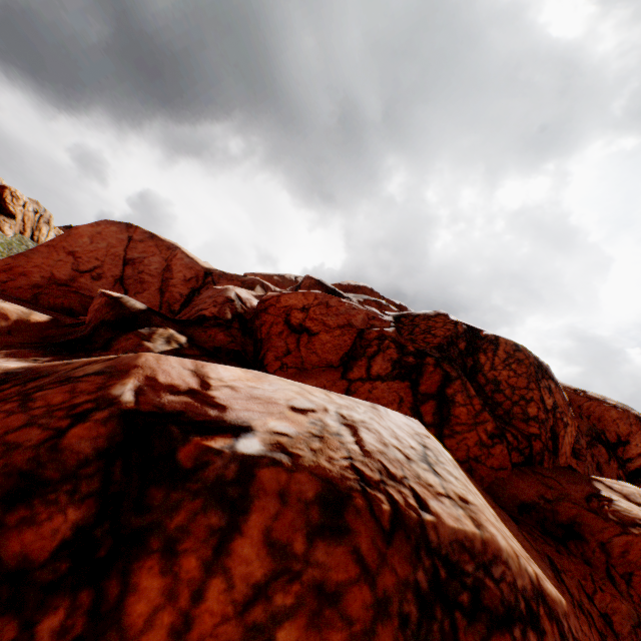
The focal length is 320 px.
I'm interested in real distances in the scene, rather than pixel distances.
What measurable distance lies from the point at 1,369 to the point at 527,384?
18.1 metres

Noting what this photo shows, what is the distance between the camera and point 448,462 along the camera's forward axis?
6742 millimetres

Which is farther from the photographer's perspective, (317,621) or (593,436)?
(593,436)

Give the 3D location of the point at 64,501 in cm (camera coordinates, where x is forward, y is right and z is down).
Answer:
(340, -271, 192)

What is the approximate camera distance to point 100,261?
83.9ft

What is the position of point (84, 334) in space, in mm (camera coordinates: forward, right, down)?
(14789, -10884, 624)

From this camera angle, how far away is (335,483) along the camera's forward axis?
12.6ft

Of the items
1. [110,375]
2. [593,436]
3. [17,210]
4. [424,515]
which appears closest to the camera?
[424,515]

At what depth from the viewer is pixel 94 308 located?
623 inches

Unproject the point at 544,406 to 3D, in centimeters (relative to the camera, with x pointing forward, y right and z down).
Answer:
(1481, 1035, 396)

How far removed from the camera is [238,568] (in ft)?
10.9

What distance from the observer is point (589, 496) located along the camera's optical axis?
11.9 m

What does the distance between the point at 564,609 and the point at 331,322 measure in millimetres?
11606

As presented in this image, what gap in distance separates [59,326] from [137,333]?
20.1 feet

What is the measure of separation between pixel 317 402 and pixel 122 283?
24707 millimetres

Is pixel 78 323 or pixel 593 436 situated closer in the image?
pixel 78 323

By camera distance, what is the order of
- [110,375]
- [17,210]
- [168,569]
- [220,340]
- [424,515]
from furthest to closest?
[17,210] > [220,340] > [110,375] > [424,515] > [168,569]

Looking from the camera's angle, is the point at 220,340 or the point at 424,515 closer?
the point at 424,515

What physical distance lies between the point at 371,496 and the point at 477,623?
1.90m

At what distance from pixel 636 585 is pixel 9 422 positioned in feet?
51.8

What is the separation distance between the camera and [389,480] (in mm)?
4496

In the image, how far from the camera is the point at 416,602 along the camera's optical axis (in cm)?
343

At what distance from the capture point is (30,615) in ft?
9.69
